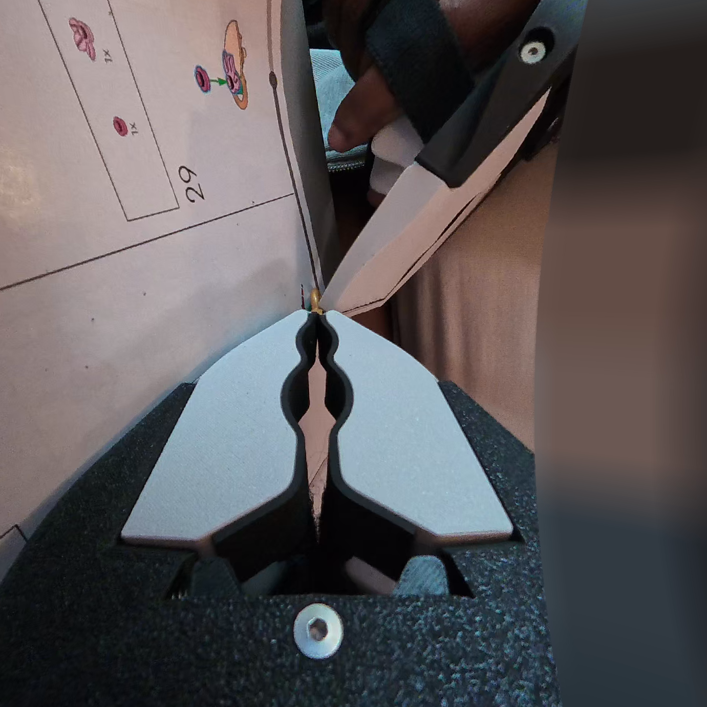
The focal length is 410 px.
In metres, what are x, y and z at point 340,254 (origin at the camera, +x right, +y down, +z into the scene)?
(-0.007, -0.046, 0.190)

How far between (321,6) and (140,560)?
321mm

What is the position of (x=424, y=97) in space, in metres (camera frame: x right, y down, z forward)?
(0.021, -0.078, 0.126)

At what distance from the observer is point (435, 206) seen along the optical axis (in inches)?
4.82

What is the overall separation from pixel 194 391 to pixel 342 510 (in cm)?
4.3

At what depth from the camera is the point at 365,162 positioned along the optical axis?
0.552ft

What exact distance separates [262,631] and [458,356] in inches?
8.18

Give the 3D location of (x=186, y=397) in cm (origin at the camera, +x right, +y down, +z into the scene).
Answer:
(-3.8, 1.0, 9.0)

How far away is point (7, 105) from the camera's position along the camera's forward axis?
0.208 feet

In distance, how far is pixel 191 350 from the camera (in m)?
0.102

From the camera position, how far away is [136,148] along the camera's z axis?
87mm

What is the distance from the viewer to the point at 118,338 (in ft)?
0.272

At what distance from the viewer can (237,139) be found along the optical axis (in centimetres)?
12.1

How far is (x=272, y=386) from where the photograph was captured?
93 millimetres

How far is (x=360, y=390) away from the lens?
9.4cm

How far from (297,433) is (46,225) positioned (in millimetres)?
60
